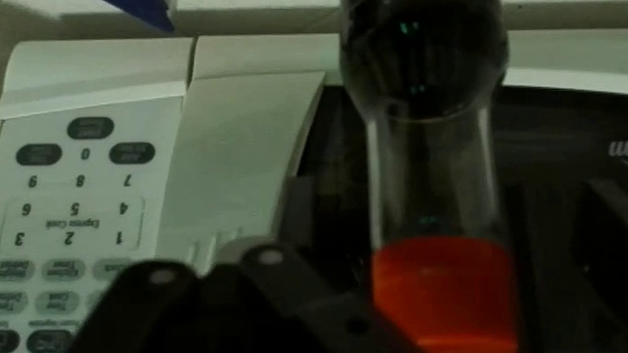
Input: What's the range from the camera to the bottle at (425, 40), in centimeters? Reply in plain English.
Output: Looking through the camera, the bottle at (425, 40) is about 16.9 centimetres away.
Input: Checking: how far is the spot at pixel (70, 68) from my camera right now, in centimeters? Reply in plain English.
Output: The distance between the lens and the spot at pixel (70, 68) is 28.7 centimetres.
Input: Distance from the bottle at (425, 40) to the spot at pixel (166, 132), in centimeters? Reply in plain English.
Output: The bottle at (425, 40) lies at a distance from the spot at pixel (166, 132) of about 13.7 centimetres.
Input: How far is the spot at pixel (588, 351) from me, looking through this camera, in centimeters? Reply in plain English.
Output: The spot at pixel (588, 351) has a depth from the camera of 24.1 centimetres.
Input: closest to cam between the spot at pixel (533, 312) and the spot at pixel (477, 167)? Reply in plain English.
Output: Of the spot at pixel (477, 167) and the spot at pixel (533, 312), the one nearer the lens is the spot at pixel (477, 167).
Input: Say the depth of the spot at pixel (166, 132). I need it in centimeters. Reply in plain English.
Output: The spot at pixel (166, 132) is at a depth of 27.2 centimetres.
